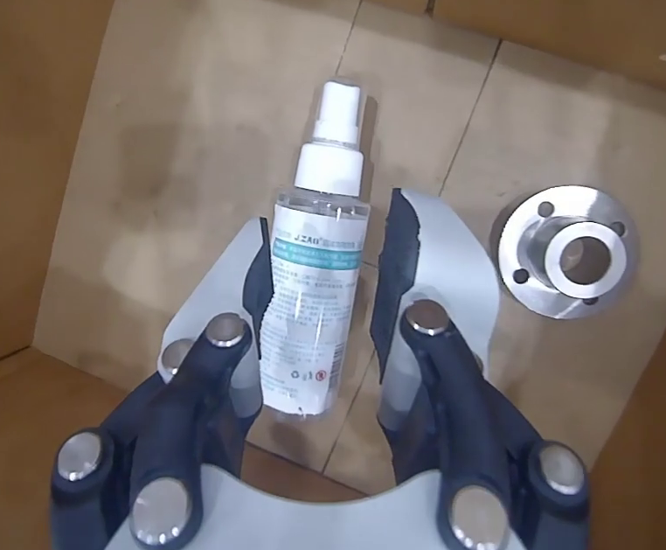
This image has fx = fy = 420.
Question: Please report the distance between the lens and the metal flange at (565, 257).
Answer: 173 mm

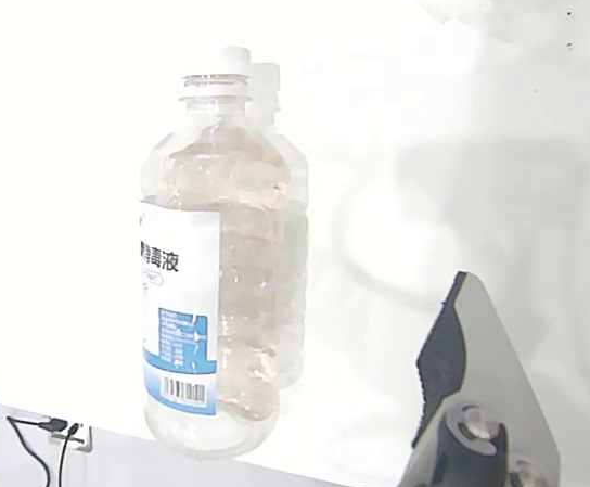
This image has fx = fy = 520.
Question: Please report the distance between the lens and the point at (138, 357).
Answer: 293 mm

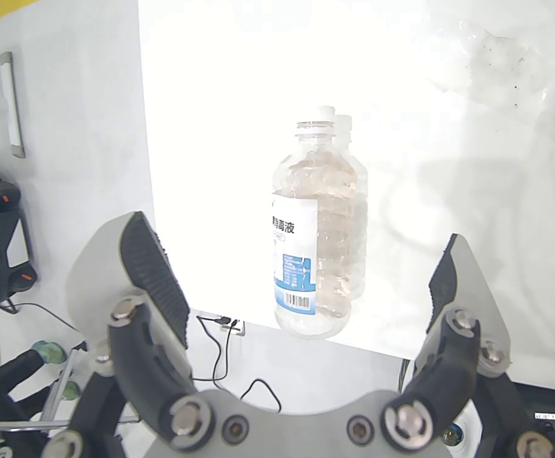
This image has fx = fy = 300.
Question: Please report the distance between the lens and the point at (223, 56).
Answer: 271 mm

